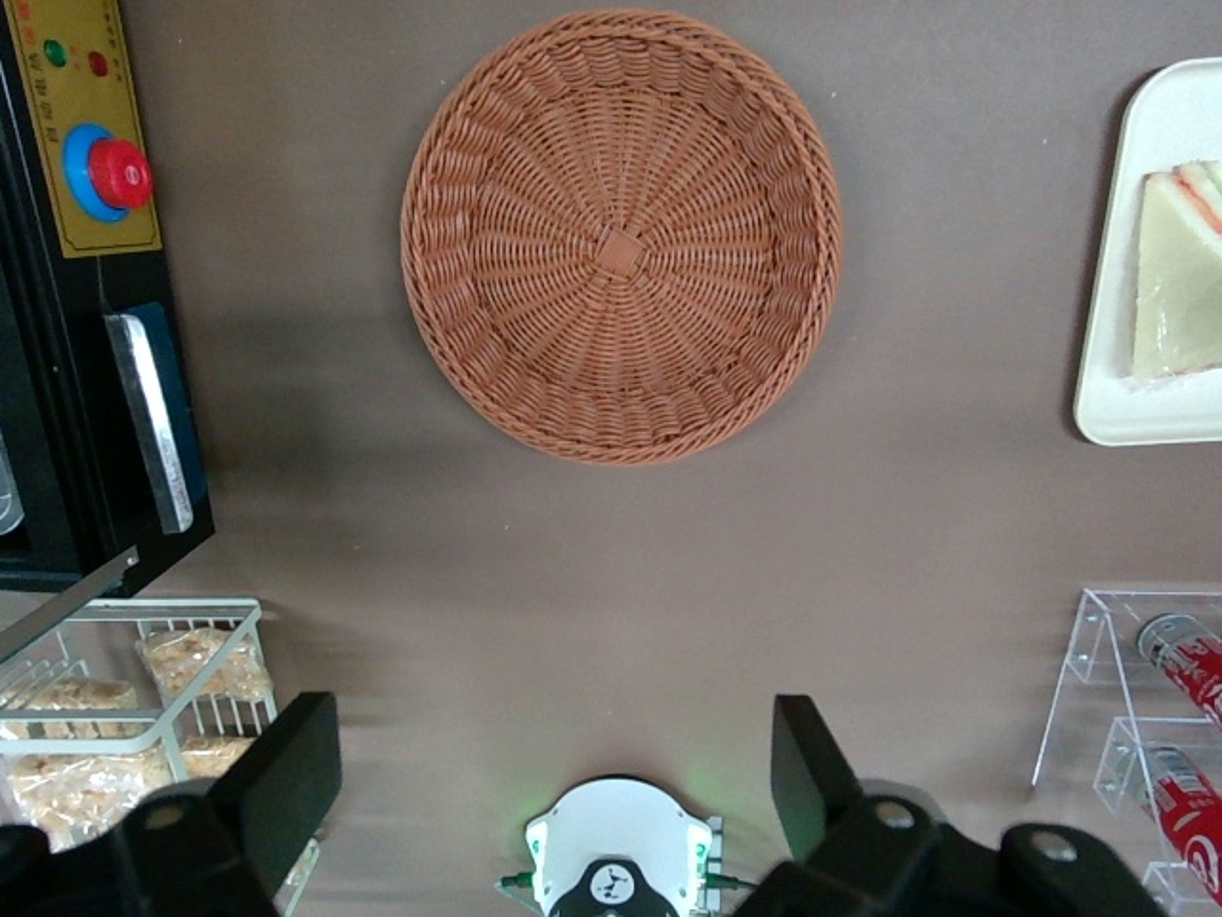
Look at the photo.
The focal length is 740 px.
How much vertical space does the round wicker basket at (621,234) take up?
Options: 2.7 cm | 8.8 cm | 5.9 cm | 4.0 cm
5.9 cm
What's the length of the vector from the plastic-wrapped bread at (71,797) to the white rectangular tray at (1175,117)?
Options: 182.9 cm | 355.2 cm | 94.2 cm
94.2 cm
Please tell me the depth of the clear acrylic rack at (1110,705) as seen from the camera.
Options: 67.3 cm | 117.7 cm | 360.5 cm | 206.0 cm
67.3 cm
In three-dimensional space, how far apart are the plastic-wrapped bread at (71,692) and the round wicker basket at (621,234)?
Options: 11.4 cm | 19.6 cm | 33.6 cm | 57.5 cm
57.5 cm
